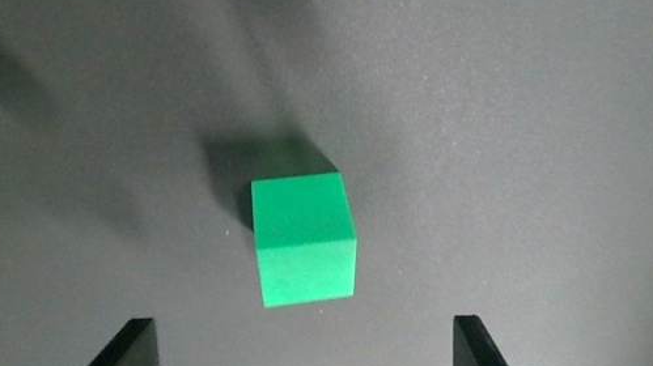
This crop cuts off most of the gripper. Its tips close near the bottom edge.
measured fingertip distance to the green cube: 0.039 m
